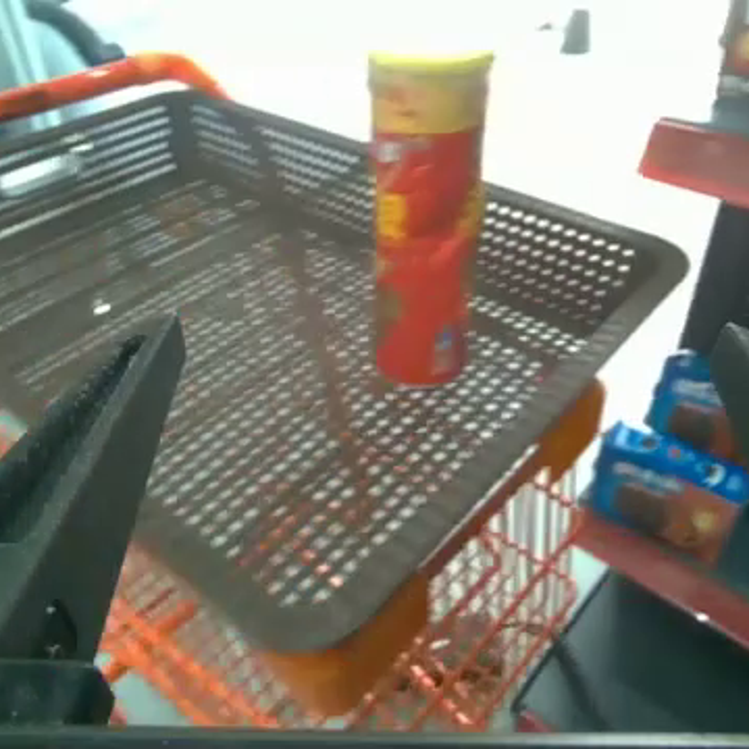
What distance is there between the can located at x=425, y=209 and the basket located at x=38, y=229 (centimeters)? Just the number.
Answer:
39.6
